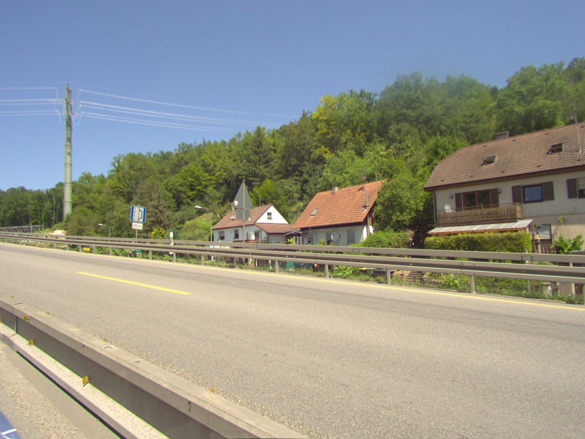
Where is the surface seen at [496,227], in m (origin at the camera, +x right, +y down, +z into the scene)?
(13.23, 0.50, 24.71)

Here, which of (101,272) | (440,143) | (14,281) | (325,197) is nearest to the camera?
(14,281)

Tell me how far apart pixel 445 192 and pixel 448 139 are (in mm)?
22622

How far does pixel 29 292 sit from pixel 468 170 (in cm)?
2975

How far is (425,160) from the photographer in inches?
2080

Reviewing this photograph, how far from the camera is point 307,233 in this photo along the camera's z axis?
42683 millimetres

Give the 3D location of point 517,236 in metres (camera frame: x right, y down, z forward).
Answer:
(13.42, 0.95, 22.76)

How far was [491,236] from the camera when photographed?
23.7 m

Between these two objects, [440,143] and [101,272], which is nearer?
[101,272]

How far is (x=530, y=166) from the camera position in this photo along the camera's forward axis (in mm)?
26198

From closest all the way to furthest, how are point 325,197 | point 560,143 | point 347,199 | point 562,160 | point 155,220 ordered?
point 562,160 → point 560,143 → point 347,199 → point 325,197 → point 155,220

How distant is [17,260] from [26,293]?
10.4 m

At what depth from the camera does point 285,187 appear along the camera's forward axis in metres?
66.7

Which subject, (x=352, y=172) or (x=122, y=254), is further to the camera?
(x=352, y=172)

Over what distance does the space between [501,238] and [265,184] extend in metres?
46.3

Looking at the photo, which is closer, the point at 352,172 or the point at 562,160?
the point at 562,160

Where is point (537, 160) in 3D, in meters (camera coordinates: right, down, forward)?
(16.86, -4.00, 26.36)

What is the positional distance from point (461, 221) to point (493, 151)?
7.23m

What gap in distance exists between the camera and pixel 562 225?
971 inches

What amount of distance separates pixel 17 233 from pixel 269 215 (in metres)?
30.9

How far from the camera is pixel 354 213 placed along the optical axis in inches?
1478

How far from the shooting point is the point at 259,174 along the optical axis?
73.0m

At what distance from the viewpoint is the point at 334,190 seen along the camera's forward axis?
43.7m
